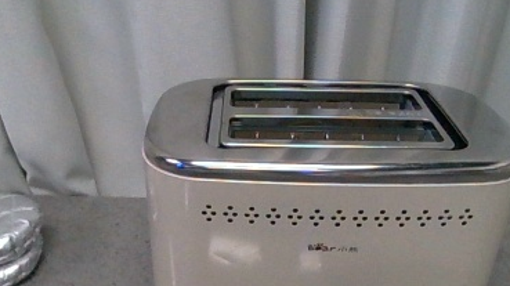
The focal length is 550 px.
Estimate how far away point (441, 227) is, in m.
0.35
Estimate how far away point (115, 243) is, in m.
0.57
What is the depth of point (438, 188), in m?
0.34
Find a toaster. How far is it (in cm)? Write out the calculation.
Position in the image: (329, 214)
Edges: (149, 218), (504, 226)
Size in pixels = √((504 − 149)² + (226 − 218)²) = 355 px
Real size ≈ 23.4 cm
Depth = focal length × real size ÷ size in pixels = 550 × 23.4 ÷ 355 = 36.3 cm
